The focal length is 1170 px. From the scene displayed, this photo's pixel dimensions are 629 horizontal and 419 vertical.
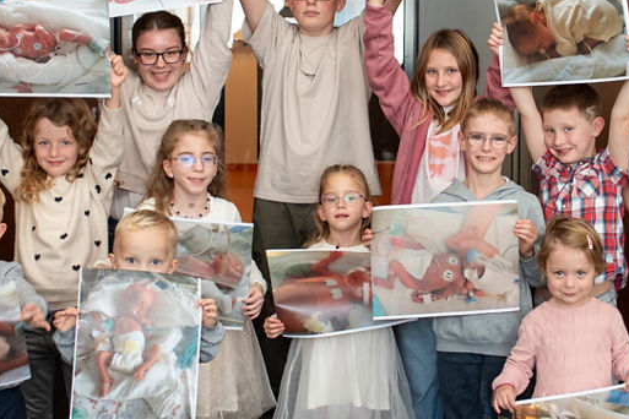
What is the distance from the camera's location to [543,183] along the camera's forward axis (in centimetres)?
346

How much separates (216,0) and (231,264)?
893mm

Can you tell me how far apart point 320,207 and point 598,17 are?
95 centimetres

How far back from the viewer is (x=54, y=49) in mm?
3286

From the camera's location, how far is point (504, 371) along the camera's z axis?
305 centimetres

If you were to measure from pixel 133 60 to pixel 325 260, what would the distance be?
103 centimetres

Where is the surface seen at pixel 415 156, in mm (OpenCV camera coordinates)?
(307, -164, 3551)

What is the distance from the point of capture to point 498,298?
3.13 m

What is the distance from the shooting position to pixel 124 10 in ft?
11.1

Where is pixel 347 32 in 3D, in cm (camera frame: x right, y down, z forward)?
(11, -57, 373)

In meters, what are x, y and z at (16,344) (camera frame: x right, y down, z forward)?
(-0.72, 0.33, 2.86)

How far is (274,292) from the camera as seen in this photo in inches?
124

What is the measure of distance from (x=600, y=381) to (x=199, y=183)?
118 centimetres

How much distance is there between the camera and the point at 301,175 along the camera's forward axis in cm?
368

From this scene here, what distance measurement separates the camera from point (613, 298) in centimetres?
334

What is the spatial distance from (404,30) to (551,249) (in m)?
5.85

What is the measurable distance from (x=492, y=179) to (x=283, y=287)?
0.66 metres

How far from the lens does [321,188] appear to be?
10.8 feet
